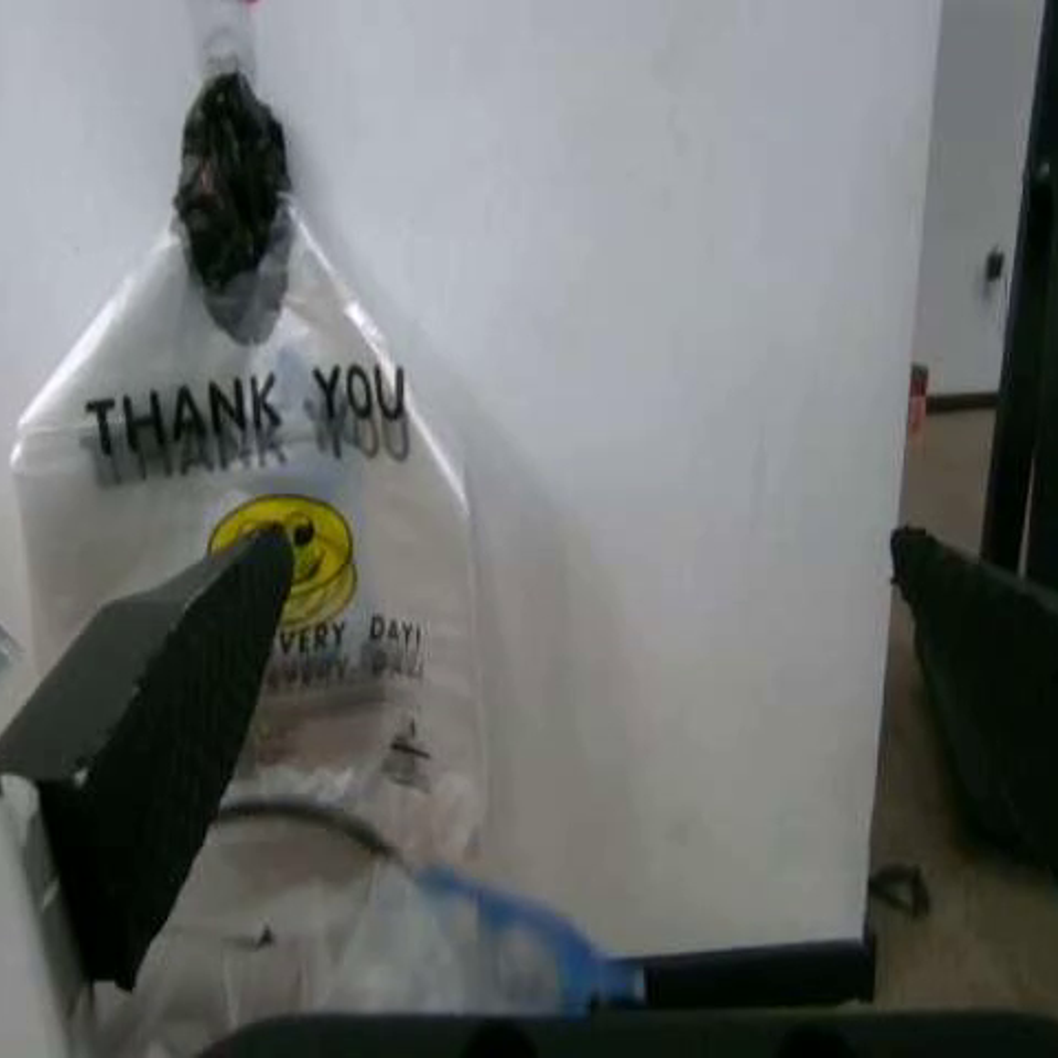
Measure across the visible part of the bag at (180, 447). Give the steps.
Physical size ≈ 27.7 cm
Endpoints: (14, 468), (423, 417)
Apparent size = √((423 - 14)² + (468 - 417)²) = 412 px
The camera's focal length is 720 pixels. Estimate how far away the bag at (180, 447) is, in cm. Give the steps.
Depth = focal length × physical size / apparent size = 720 × 27.7 / 412 = 48.4 cm
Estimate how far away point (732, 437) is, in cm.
56.2
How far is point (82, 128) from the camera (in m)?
0.506
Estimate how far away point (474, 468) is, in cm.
56.2
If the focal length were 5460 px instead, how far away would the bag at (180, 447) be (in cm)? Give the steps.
Depth = focal length × physical size / apparent size = 5460 × 27.7 / 412 = 367.1 cm
